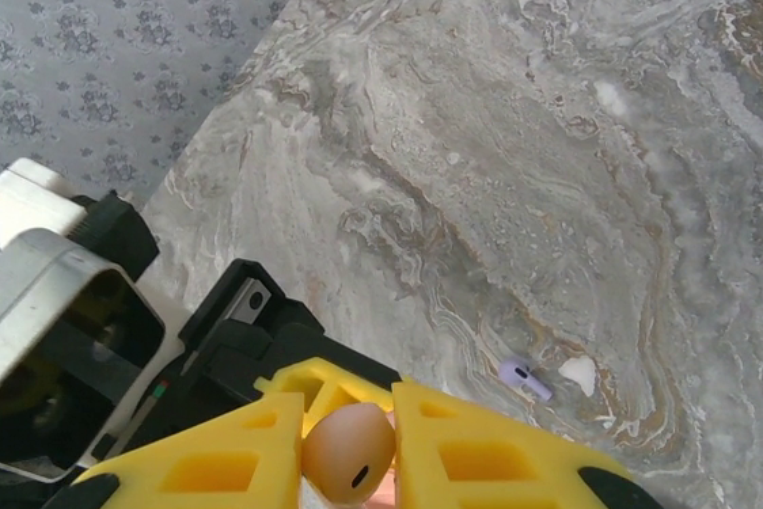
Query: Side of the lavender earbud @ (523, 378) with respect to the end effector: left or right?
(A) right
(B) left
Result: (A) right
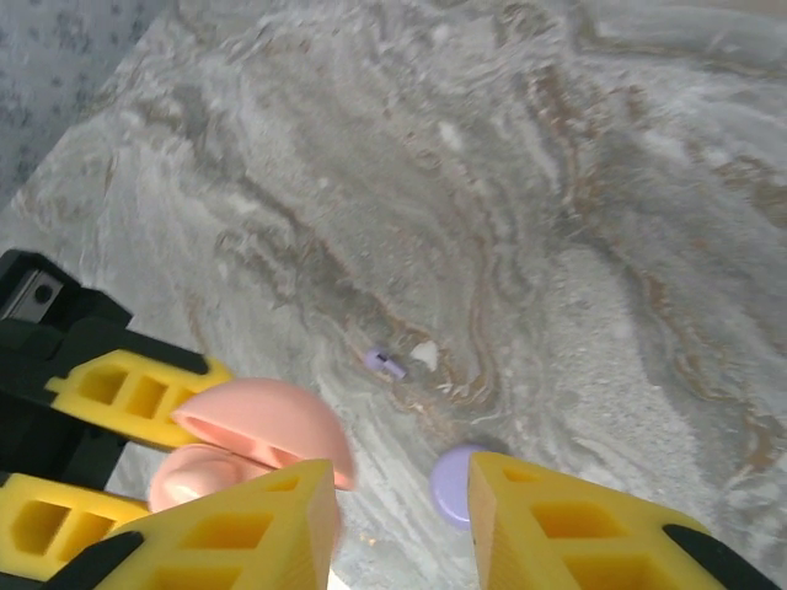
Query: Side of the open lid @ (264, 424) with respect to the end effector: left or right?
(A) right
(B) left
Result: (B) left
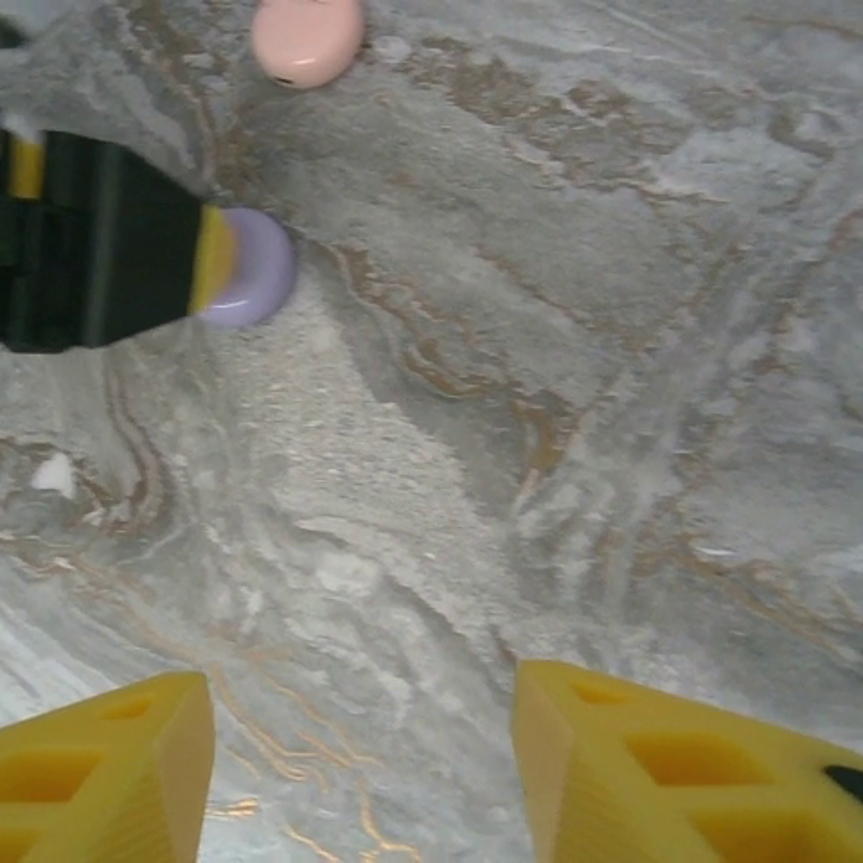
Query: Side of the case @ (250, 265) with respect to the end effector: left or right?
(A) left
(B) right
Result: (A) left
